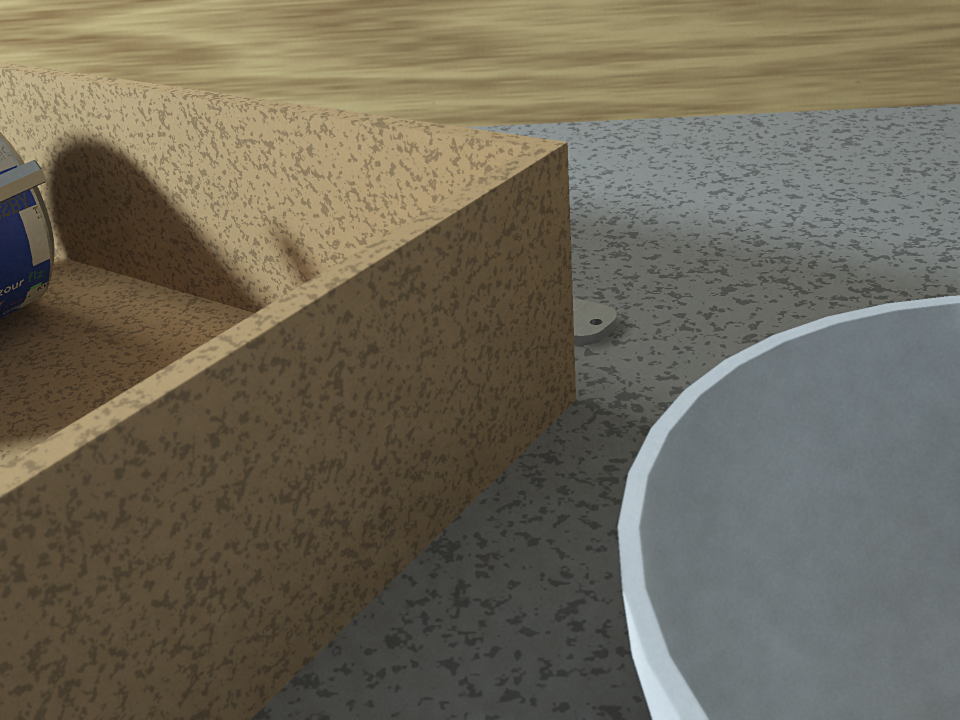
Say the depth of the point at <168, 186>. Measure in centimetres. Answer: 34.2 cm
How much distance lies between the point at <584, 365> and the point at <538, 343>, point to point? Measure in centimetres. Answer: 4.5 cm
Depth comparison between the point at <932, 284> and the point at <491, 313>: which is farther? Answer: the point at <932, 284>
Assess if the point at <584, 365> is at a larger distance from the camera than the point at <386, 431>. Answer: yes
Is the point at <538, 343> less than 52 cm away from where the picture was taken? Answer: yes
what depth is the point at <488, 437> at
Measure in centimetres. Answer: 25.6 cm
